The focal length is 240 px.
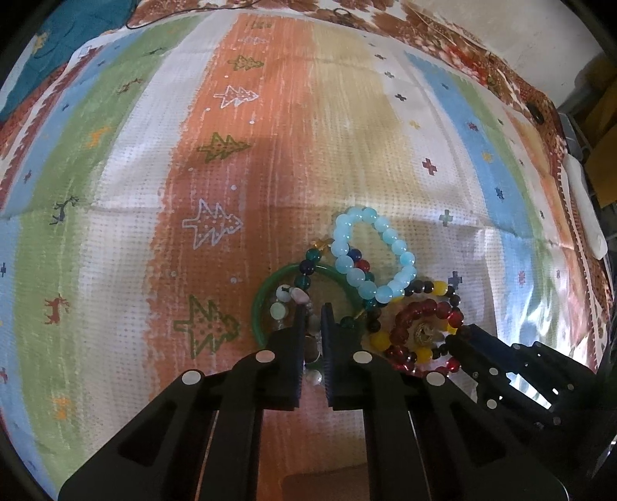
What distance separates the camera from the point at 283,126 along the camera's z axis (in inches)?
7.09

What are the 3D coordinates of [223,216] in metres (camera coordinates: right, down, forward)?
(-0.060, -0.026, 0.150)

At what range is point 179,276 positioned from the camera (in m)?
0.131

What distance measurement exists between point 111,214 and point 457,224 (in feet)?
0.950

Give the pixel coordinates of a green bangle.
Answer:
[263, 292]

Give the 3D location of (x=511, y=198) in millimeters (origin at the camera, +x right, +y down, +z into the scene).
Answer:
(287, -80, 246)

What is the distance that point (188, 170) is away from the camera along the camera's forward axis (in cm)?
15.0

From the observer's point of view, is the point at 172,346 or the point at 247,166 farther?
the point at 247,166

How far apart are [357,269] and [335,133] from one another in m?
0.125

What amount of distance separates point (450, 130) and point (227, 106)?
26.8 centimetres

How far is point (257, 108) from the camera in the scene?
18.0 centimetres

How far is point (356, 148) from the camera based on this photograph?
189mm

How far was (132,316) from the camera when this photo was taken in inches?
4.49

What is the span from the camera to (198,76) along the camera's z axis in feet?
0.574

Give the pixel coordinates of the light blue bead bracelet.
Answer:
[372,256]

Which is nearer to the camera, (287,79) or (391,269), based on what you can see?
(391,269)

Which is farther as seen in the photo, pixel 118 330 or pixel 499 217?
pixel 499 217

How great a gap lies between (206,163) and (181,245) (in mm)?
65

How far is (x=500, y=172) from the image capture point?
0.258m

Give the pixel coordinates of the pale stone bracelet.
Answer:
(287, 303)

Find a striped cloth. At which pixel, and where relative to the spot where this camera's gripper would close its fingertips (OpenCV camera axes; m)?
[270,134], offset (-0.034, -0.133, 0.045)
